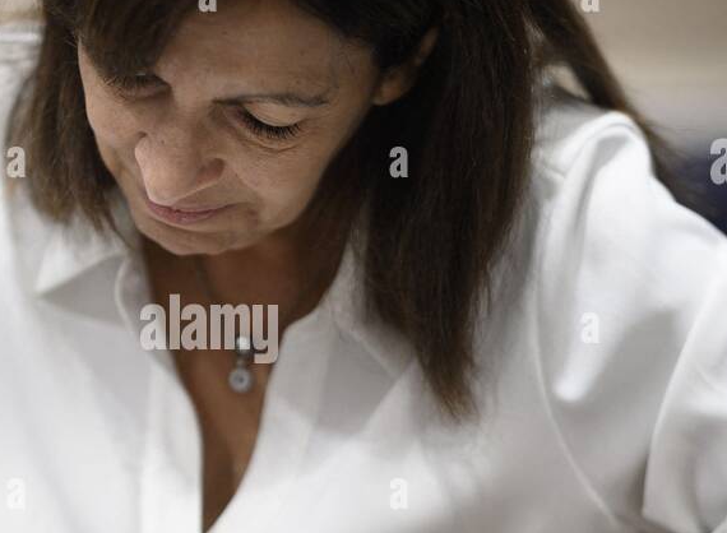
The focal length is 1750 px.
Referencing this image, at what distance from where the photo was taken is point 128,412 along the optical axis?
1.30 m

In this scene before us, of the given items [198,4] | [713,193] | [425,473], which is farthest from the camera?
[713,193]

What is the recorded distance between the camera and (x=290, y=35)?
1086mm

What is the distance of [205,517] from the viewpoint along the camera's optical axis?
4.21ft

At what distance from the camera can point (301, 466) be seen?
127cm

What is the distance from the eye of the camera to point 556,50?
52.8 inches

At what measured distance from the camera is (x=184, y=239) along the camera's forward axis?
120cm

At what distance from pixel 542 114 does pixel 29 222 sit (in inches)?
15.7

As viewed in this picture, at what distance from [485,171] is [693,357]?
0.64 feet

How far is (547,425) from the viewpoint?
1.30m

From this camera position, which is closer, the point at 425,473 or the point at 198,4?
the point at 198,4

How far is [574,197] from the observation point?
1300 millimetres

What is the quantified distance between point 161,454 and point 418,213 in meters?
0.26

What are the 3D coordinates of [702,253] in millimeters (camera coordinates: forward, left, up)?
(1293, -244, 9)

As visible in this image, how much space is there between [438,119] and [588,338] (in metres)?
0.19

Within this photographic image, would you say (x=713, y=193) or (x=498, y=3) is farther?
(x=713, y=193)

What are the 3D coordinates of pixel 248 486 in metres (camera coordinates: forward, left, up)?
(1.26, 0.08, -0.16)

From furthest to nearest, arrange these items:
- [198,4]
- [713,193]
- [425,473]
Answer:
1. [713,193]
2. [425,473]
3. [198,4]

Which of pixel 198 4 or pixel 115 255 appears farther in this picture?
pixel 115 255

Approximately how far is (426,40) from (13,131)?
35 cm

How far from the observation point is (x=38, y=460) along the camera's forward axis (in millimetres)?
1311

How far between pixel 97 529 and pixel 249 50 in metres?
0.41

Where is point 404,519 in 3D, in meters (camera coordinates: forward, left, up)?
(1.27, -0.03, -0.18)
